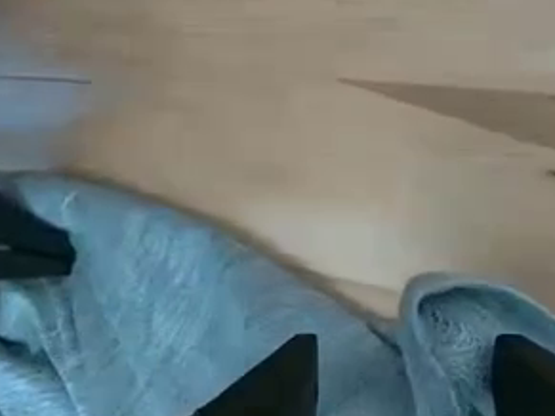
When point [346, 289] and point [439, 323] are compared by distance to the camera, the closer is point [439, 323].
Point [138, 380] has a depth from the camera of 18 cm.
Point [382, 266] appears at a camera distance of 15 cm.
